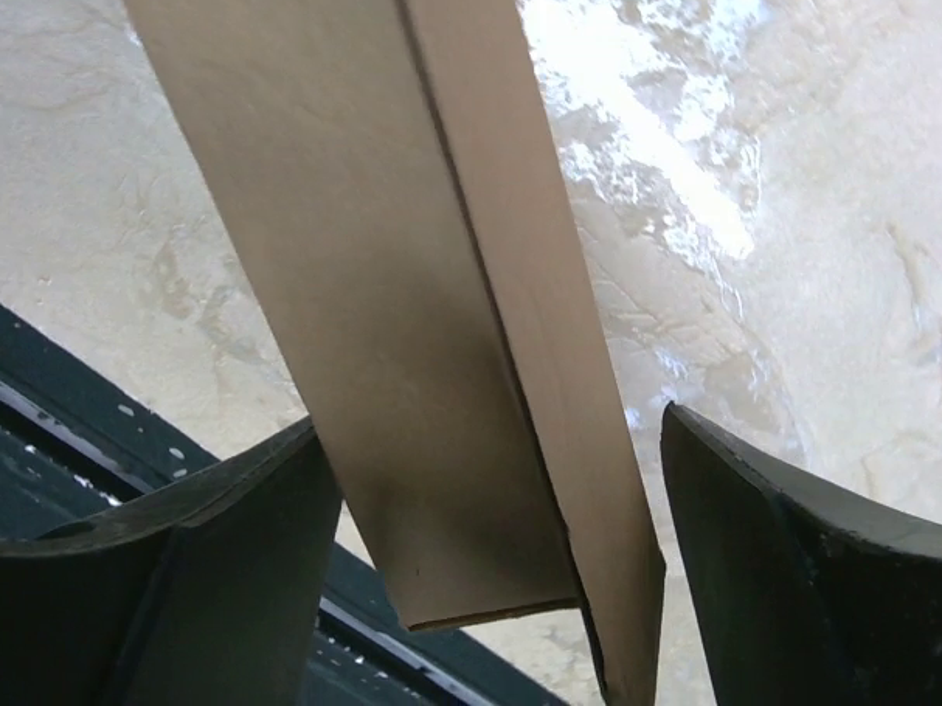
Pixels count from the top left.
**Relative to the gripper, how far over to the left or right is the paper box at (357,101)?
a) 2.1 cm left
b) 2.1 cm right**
a

